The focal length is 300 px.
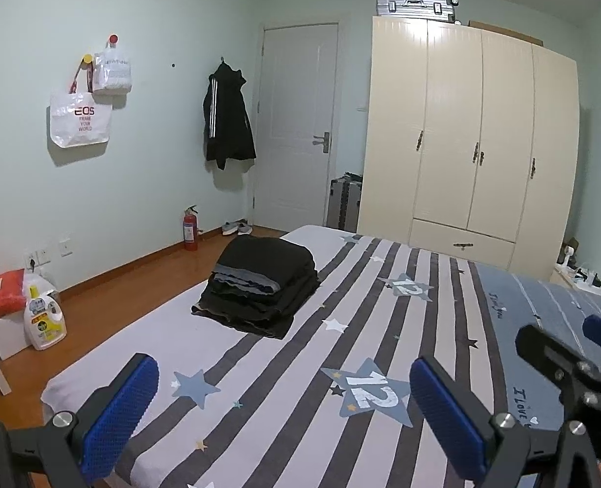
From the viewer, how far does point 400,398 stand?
0.523 meters

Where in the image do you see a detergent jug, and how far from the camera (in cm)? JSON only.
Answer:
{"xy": [45, 320], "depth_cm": 101.3}

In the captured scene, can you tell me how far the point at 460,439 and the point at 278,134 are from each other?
2.979 m

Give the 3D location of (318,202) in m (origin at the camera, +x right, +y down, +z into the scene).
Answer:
(0.166, -0.389, 2.820)

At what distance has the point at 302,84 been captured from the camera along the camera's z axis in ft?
8.479

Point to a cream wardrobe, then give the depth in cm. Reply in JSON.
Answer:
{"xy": [474, 142], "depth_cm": 167.8}

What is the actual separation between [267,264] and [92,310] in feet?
4.311

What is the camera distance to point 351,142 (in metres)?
2.549

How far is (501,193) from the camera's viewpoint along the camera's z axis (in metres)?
1.684

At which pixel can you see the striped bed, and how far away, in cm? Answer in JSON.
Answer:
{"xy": [294, 435], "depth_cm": 43.5}

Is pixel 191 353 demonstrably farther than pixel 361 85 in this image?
No

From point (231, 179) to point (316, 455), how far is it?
273.3 cm

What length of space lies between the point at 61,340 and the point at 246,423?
1313 mm

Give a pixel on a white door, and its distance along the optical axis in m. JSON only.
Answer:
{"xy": [299, 127], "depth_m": 2.714}

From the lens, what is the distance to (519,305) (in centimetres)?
92.2

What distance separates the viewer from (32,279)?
109.7 cm

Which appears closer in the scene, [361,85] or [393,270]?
[393,270]

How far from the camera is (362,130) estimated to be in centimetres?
248.1

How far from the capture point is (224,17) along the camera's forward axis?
2145mm

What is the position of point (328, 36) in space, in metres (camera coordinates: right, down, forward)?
(0.291, -1.972, 2.344)

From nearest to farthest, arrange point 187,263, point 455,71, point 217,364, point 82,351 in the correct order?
point 217,364, point 82,351, point 455,71, point 187,263
